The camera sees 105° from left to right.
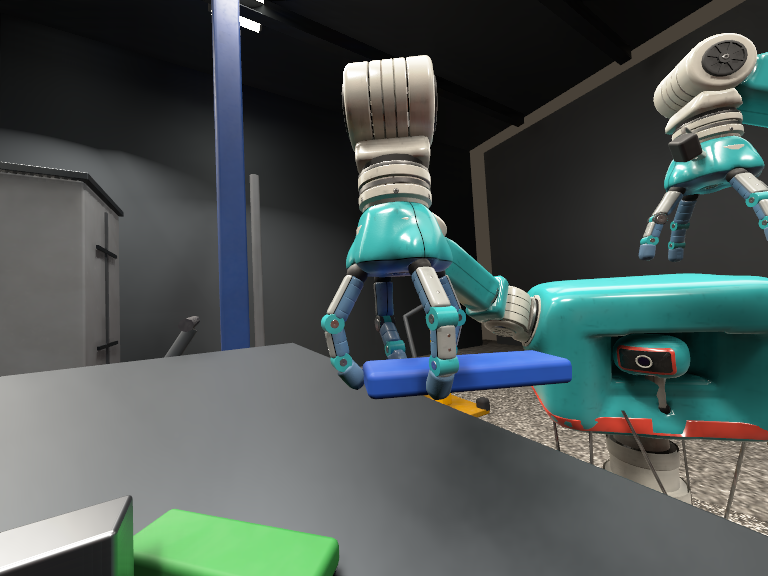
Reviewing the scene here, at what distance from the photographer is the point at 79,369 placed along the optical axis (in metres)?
0.992

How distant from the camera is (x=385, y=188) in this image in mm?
214

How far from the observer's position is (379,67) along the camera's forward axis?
0.709 feet

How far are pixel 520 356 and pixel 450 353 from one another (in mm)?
83

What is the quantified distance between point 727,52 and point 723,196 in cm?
487.9

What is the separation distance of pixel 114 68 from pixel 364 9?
2974 mm

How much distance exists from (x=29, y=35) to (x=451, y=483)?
5.504 m

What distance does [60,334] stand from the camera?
1967mm

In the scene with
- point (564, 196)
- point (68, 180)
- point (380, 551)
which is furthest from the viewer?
point (564, 196)

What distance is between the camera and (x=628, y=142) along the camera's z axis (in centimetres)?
426.0

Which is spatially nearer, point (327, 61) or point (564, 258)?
point (327, 61)

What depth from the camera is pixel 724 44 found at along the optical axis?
1.113 ft

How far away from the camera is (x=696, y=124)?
0.356m

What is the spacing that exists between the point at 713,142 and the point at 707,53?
0.337 feet

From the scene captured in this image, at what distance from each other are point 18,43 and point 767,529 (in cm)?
669.7

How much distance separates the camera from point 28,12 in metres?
3.006

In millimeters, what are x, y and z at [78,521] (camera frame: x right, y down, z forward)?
(-173, 133, 167)

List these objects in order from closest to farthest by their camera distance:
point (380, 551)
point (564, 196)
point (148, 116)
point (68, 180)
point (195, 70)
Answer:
point (380, 551)
point (68, 180)
point (148, 116)
point (195, 70)
point (564, 196)

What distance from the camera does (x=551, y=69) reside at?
13.621ft

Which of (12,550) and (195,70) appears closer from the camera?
(12,550)

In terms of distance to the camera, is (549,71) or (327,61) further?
(549,71)

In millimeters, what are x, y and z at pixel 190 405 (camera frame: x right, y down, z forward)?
(-362, 220, 549)

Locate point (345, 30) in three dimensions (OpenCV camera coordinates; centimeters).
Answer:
(-44.5, -297.6, 339.1)
